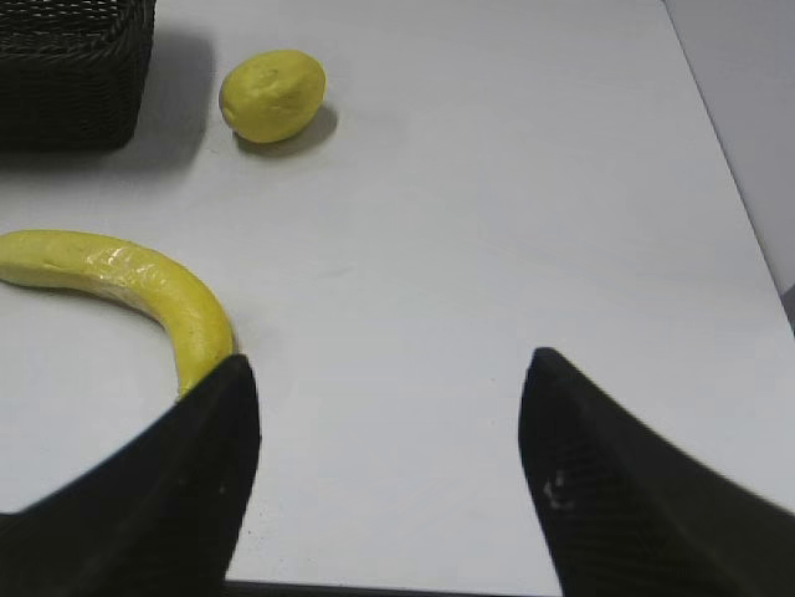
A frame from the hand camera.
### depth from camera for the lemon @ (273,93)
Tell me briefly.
The lemon @ (273,93) has a depth from the camera of 46.9 centimetres.

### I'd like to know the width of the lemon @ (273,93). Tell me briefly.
The real-world width of the lemon @ (273,93) is close to 9.0 centimetres.

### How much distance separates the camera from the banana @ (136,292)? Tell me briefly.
Measured from the camera, the banana @ (136,292) is 37.0 centimetres away.

